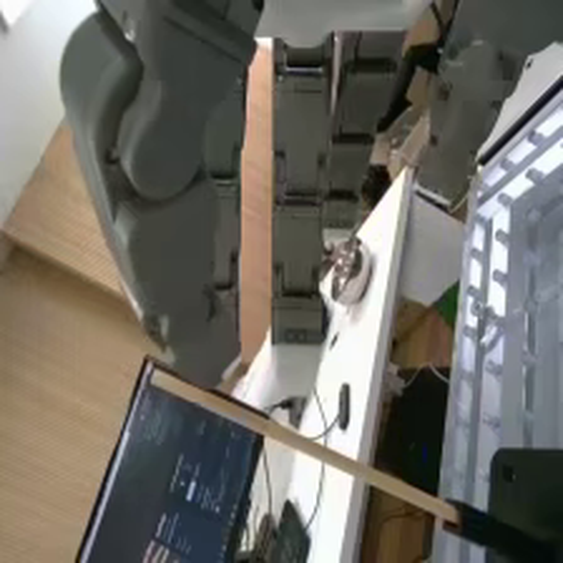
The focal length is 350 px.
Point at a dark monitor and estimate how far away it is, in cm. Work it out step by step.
Location: (179, 478)
Edge pixels: (110, 460), (248, 508)
Span in pixels = sqrt((248 - 110)^2 + (508 - 460)^2) = 146 px
True span ≈ 32.6 cm
Distance = focal length * true span / span in pixels = 350 * 32.6 / 146 = 78.2 cm
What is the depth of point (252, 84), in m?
3.197
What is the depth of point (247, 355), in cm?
244.4
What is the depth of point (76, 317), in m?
2.419
